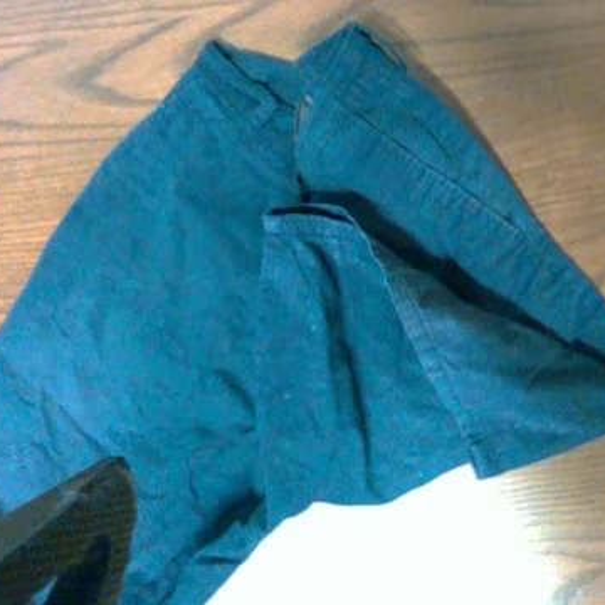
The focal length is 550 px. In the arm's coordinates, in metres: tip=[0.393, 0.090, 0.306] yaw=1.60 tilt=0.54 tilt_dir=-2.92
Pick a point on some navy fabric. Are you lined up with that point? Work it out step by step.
Navy fabric: pixel (310, 326)
Spot straight below the gripper: (424, 388)
Error right in the picture ≈ -0.085 m
Error up in the picture ≈ 0.044 m
Picture right, in the arm's axes = (cos(yaw), sin(yaw)) = (cos(1.60), sin(1.60)) = (-0.029, 1.000)
Picture up, in the arm's axes = (-sin(yaw), cos(yaw)) = (-1.000, -0.029)
Move = error right × picture right + error up × picture up = -0.085 × (-0.029, 1.000) + 0.044 × (-1.000, -0.029) = (-0.042, -0.086) m
New position = tip + move = (0.393, 0.090) + (-0.042, -0.086) = (0.351, 0.004) m
Length of the move = √((-0.042)² + (-0.086)²) = 0.096 m
Lined up (within 0.02 m)? 0.096 ≥ 0.02, so no
